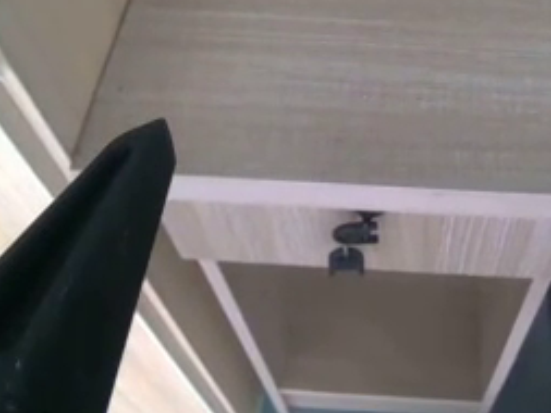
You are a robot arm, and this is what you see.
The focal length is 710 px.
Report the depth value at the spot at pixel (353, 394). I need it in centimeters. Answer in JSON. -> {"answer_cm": 92.5}
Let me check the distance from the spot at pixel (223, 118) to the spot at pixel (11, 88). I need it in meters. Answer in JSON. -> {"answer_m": 0.115}
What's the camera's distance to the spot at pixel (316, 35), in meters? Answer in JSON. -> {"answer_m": 0.457}
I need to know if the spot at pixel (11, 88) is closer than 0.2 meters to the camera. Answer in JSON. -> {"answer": false}
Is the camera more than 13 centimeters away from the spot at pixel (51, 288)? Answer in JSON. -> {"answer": false}
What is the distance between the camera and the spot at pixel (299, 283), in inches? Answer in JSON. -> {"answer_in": 39.5}
